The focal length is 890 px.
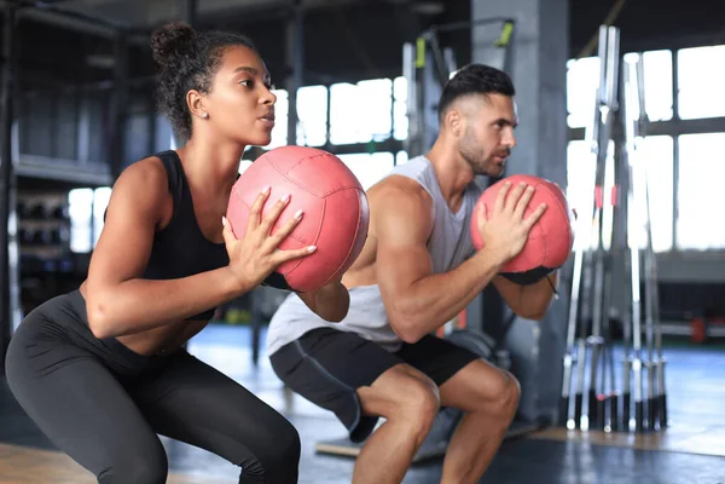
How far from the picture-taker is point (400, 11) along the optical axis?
32.3ft

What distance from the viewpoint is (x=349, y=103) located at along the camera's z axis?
10.9 m

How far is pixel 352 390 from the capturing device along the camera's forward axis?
2291mm

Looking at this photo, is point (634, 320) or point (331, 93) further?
point (331, 93)

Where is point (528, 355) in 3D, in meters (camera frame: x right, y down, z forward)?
(0.81, 0.55, 4.35)

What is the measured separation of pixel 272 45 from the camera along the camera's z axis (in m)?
10.8

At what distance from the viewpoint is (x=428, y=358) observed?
2508mm

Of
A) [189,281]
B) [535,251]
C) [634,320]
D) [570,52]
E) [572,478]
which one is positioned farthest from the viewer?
[570,52]

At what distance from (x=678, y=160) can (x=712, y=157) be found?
34 cm

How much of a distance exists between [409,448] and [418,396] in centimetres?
12

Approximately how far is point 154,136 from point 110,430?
11.7 meters

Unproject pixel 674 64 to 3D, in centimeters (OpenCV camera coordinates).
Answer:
(337, -191, 961)

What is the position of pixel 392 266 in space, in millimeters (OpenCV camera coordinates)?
(72, 61, 2182)

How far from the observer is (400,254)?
7.16 feet

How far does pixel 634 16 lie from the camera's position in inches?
364

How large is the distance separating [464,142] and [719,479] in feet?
5.35

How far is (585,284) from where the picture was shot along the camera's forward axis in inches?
177

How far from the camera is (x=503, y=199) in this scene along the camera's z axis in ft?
7.04

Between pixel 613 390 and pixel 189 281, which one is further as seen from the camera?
pixel 613 390

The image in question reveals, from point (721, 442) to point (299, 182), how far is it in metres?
3.01

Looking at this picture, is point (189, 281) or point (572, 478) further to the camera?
point (572, 478)

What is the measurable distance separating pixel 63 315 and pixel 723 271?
8.81 m

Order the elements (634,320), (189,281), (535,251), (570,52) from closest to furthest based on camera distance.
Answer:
(189,281) < (535,251) < (634,320) < (570,52)
